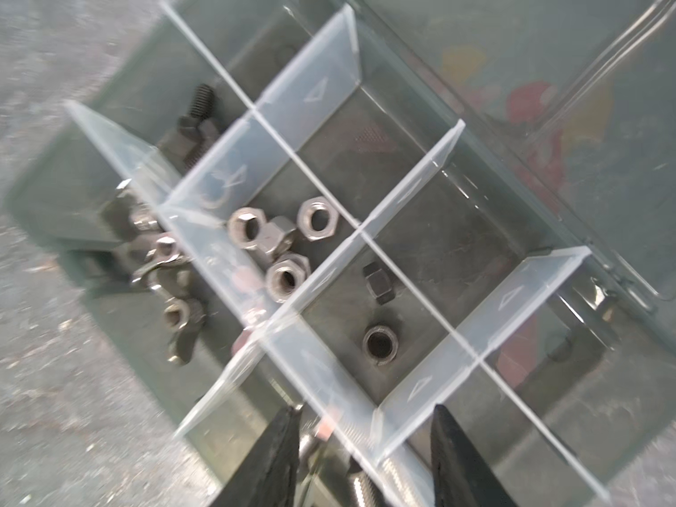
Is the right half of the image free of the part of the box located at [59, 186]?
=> Yes
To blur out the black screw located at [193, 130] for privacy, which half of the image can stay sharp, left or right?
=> Right
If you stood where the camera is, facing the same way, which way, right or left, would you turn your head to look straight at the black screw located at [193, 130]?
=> Left
